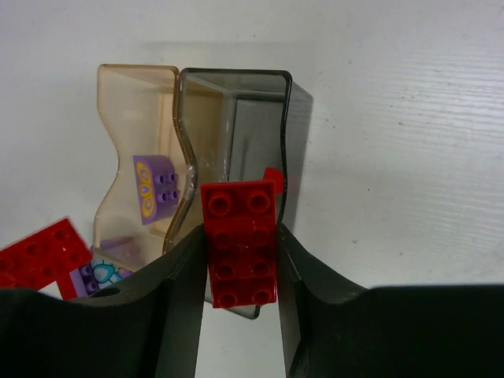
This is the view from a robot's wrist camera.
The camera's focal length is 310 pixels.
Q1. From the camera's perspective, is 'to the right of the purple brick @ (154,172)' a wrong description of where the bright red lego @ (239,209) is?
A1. no

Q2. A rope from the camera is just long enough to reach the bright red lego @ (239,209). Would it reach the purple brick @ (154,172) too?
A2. no

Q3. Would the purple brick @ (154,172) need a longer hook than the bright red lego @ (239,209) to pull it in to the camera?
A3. yes

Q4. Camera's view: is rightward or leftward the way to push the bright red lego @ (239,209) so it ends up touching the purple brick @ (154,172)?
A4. leftward

